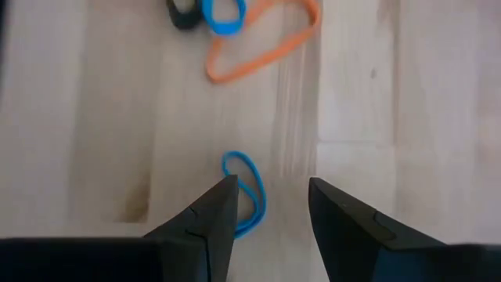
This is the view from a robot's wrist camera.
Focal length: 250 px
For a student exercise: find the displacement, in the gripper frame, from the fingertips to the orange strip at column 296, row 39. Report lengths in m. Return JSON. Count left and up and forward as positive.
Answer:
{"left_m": -0.02, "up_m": 0.06, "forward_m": 0.07}
